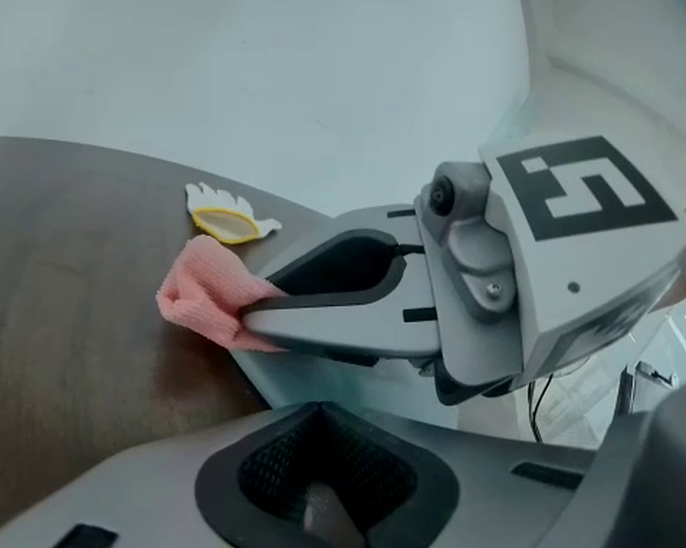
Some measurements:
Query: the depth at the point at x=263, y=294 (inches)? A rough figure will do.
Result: Somewhere near 5 in.
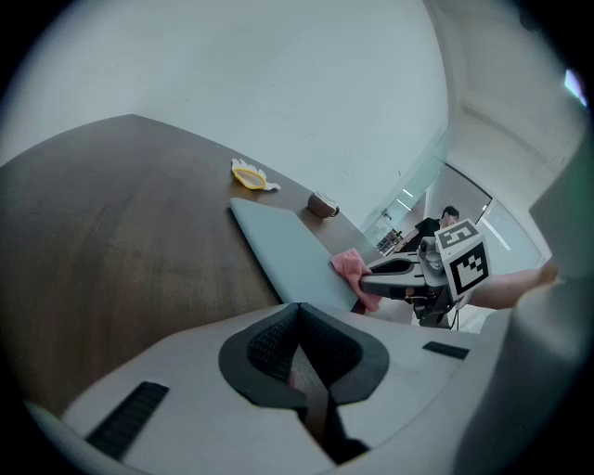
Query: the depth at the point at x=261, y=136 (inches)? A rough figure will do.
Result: Somewhere near 21 in.
